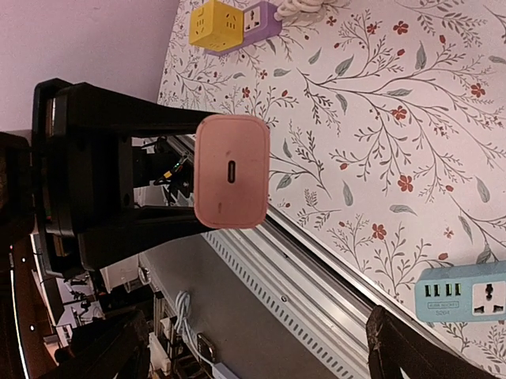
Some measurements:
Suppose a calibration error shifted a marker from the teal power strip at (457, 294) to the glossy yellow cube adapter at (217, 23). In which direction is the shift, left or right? left
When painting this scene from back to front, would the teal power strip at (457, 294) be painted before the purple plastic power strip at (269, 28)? no
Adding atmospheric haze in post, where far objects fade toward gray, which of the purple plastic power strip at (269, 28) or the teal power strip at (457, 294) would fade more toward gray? the purple plastic power strip
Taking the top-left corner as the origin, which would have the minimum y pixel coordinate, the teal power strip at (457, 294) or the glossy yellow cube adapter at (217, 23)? the glossy yellow cube adapter
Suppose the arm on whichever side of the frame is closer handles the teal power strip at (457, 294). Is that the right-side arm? yes
